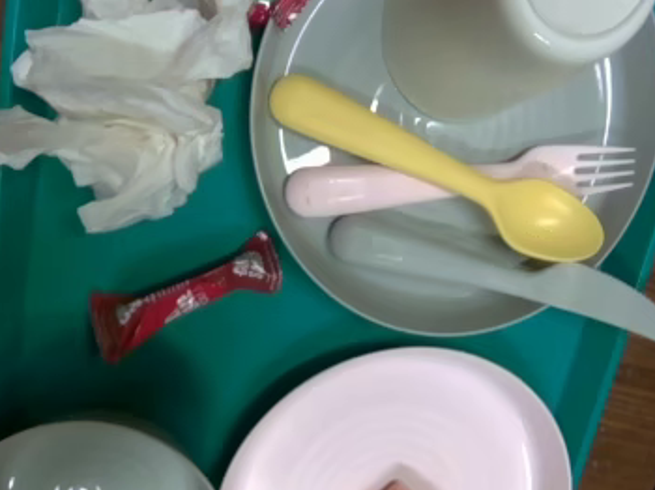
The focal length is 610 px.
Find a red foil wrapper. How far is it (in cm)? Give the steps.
Position in the image: (126, 317)
Edges: (93, 332), (277, 263)
Size in pixels = √((277 - 93)² + (332 - 263)²) = 197 px
True size ≈ 8.4 cm
Distance from the camera = focal length · true size / size in pixels = 610 · 8.4 / 197 = 26.0 cm
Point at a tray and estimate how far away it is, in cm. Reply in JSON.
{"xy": [221, 363], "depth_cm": 28.9}
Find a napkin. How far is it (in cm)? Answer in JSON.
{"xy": [122, 70], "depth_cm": 20.9}
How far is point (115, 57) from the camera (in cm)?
20.8
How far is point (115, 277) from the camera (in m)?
0.271
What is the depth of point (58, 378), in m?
0.280
